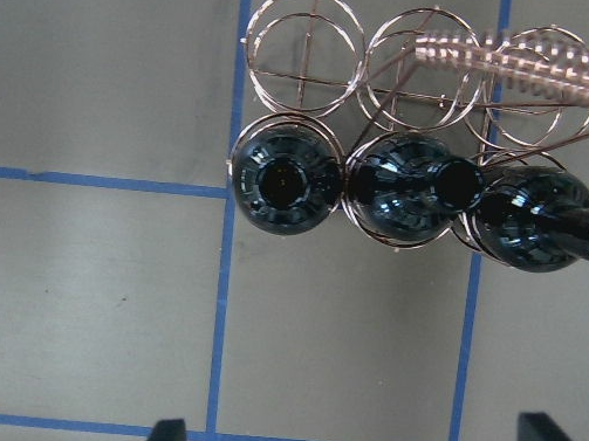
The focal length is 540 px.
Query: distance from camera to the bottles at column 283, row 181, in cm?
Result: Estimated at 25.5 centimetres.
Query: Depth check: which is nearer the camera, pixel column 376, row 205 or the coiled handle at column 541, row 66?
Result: Should be the coiled handle at column 541, row 66.
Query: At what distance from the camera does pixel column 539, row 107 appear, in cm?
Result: Depth: 49.6 centimetres.
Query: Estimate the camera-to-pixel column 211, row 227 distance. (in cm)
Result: That's 51.3 centimetres.
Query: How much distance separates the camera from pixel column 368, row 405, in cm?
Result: The camera is 52.6 centimetres from pixel column 368, row 405.
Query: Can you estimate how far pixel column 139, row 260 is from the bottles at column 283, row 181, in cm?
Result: Around 30.2 centimetres.
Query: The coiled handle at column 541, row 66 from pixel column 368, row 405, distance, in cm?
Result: About 41.1 centimetres.
